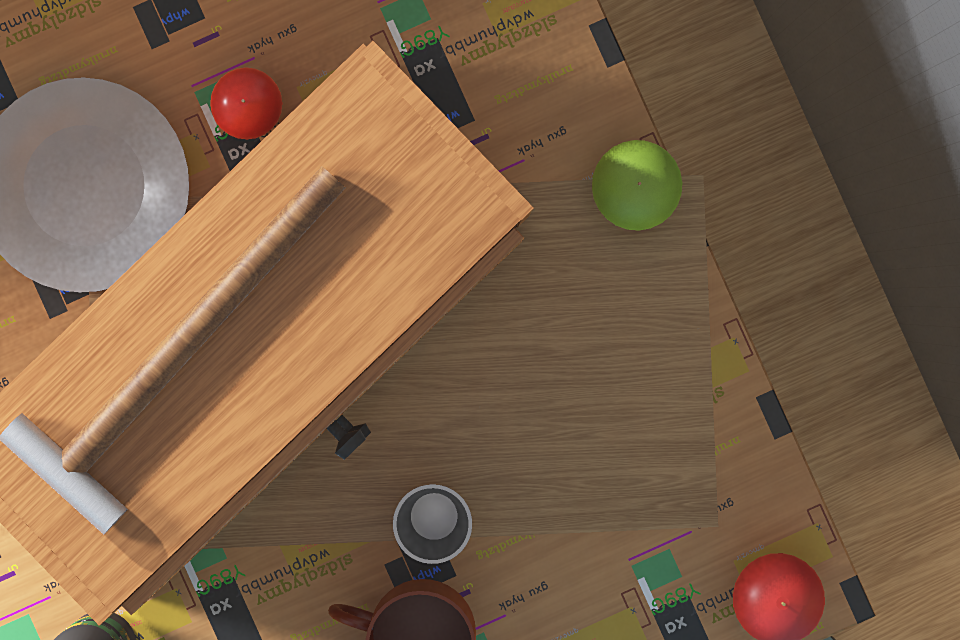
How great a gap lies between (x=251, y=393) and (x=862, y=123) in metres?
0.954

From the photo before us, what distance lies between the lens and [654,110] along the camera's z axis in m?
3.533

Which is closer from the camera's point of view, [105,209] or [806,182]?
[105,209]

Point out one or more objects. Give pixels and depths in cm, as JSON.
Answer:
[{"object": "hammer", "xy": [163, 363], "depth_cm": 236.8}, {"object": "mug", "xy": [413, 614], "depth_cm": 264.4}]

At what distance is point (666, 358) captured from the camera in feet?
8.680

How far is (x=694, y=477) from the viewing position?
104.18 inches

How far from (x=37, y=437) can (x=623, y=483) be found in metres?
0.541

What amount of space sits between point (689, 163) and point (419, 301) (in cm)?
118.8

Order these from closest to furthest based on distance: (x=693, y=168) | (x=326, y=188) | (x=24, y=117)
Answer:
(x=326, y=188), (x=24, y=117), (x=693, y=168)

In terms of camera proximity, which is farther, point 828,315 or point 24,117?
point 828,315

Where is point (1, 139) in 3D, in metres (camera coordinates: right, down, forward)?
(-0.408, -0.154, 2.629)

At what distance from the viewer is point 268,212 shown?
239.3cm

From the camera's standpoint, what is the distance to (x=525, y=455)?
2646 mm

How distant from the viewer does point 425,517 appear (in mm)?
2642

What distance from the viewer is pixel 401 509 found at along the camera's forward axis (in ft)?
8.417

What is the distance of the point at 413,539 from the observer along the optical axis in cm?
260.6

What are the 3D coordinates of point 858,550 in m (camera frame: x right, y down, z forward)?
(0.434, 0.264, 3.537)

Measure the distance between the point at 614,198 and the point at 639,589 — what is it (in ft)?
1.117
